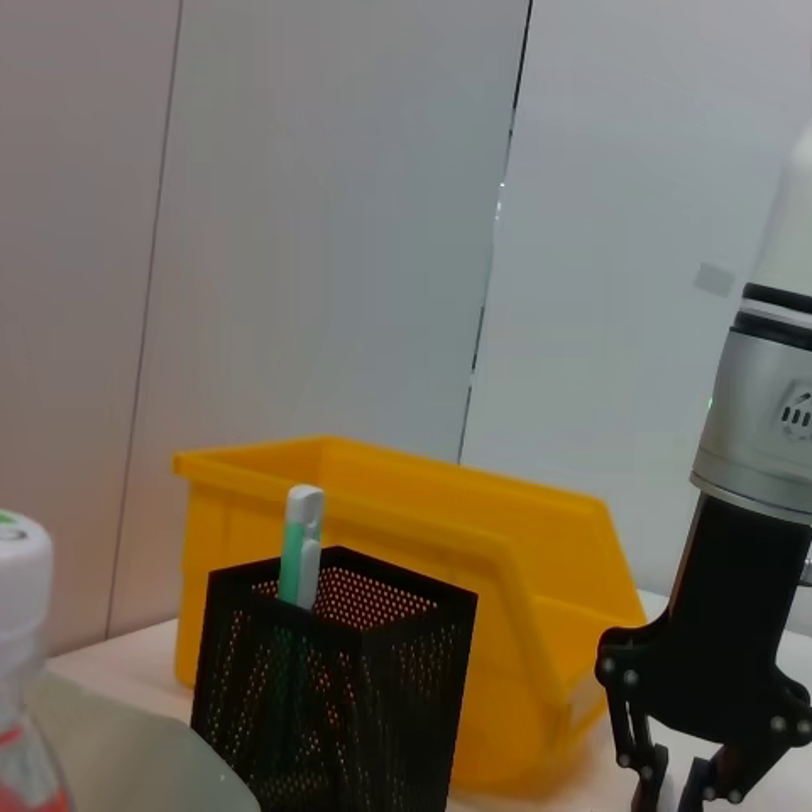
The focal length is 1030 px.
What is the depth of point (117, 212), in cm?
52.6
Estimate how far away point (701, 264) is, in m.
0.832
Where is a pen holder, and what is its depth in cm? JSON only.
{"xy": [332, 702], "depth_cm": 33.6}
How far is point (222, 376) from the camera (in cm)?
62.0
